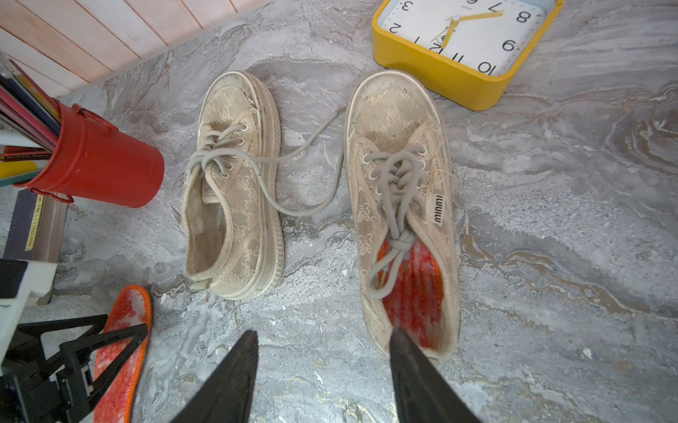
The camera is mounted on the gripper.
Q: If this image loads line by line from the bottom up, which of the orange-red insole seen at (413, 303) or the shoe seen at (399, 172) appears on screen first? Return JSON.
A: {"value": "the orange-red insole"}
Q: If you had to nudge the shoe out of the gripper's reach, which direction, right or left, in the camera frame would you nudge it? Return JSON.
A: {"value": "right"}
Q: Measuring in pixels up from the bottom edge of the photo, is the shoe at a lesser height than the orange-red insole? Return JSON.
A: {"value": "no"}
